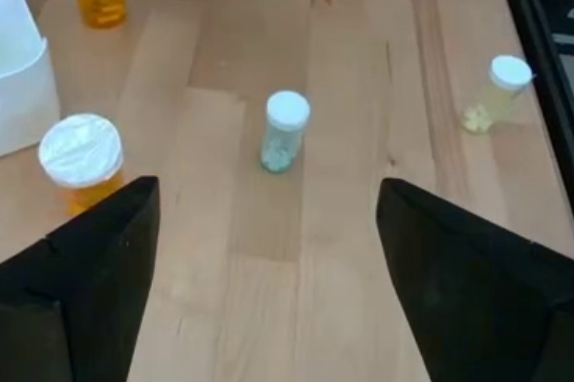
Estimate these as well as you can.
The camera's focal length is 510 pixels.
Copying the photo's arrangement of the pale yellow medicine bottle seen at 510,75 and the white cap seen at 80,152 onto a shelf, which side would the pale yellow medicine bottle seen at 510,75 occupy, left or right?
right
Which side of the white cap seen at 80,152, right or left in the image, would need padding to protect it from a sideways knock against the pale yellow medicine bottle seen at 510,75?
right
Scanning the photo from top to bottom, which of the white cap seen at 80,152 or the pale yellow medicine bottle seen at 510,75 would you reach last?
the white cap
